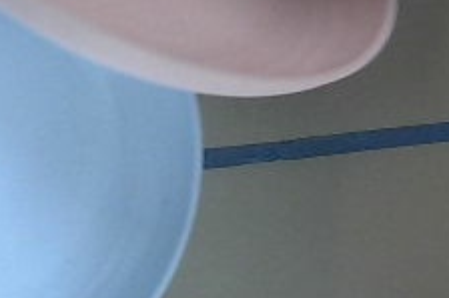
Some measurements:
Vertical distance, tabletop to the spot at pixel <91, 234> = 4.2 centimetres
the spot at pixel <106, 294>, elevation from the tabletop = 6.0 centimetres
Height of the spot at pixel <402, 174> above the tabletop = 0.0 centimetres
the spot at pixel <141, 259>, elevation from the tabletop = 5.8 centimetres
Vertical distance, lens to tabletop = 39.9 centimetres
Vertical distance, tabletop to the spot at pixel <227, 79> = 17.4 centimetres
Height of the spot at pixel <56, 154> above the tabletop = 2.7 centimetres
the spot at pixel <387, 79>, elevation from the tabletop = 0.0 centimetres
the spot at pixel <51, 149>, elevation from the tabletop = 2.6 centimetres
